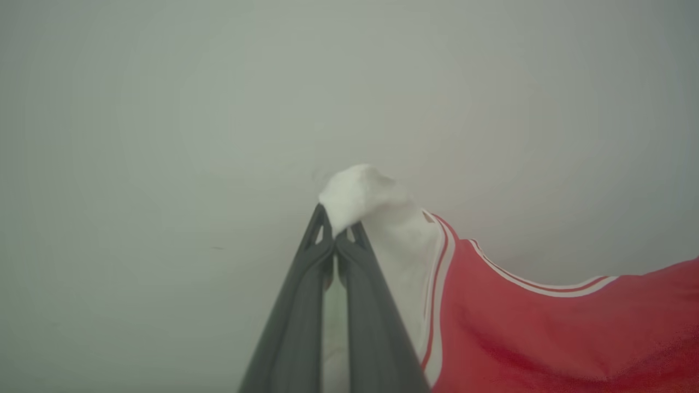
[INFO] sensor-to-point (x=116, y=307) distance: 32 centimeters
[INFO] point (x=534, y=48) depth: 25 centimeters
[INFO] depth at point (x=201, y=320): 33 centimeters
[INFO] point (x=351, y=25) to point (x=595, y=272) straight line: 45 centimeters
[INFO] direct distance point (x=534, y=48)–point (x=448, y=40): 9 centimeters
